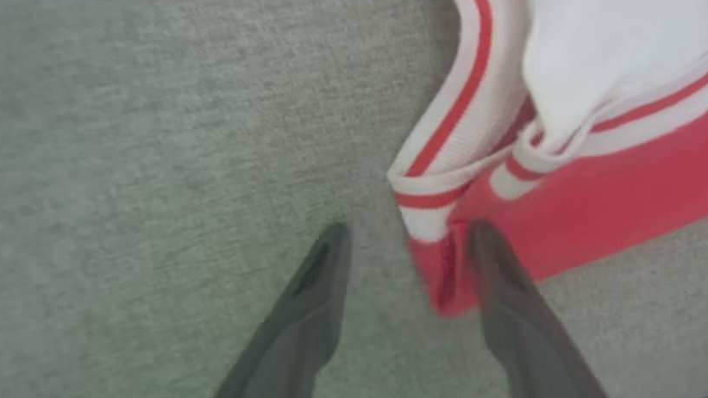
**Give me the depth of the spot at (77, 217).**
Its depth is about 110 millimetres.

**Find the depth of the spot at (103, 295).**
I'd say 110 millimetres.

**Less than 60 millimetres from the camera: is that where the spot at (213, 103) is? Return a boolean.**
false

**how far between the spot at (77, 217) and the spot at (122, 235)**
About 11 millimetres.

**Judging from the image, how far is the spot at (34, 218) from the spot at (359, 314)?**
About 80 millimetres.

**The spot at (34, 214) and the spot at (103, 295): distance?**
~25 millimetres

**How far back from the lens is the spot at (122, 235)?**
Roughly 110 millimetres from the viewpoint.

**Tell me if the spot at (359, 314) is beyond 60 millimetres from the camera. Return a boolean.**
true

